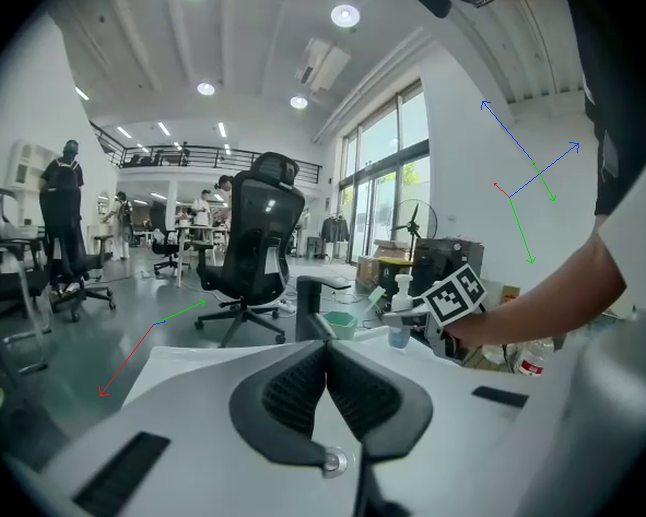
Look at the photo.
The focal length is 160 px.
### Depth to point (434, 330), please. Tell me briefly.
It's 0.24 metres away.

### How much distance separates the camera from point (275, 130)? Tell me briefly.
Estimated at 5.38 metres.

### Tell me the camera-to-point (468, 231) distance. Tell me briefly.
About 1.85 metres from the camera.

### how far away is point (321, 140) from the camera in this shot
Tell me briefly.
Close to 6.11 metres.

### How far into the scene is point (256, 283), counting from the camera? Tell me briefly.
That's 0.88 metres.

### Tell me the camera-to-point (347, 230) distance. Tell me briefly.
That's 5.30 metres.

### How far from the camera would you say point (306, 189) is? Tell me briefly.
Estimated at 6.41 metres.

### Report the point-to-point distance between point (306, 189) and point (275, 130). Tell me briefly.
They're about 2.68 metres apart.

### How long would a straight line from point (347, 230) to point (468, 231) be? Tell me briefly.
Around 3.71 metres, point to point.

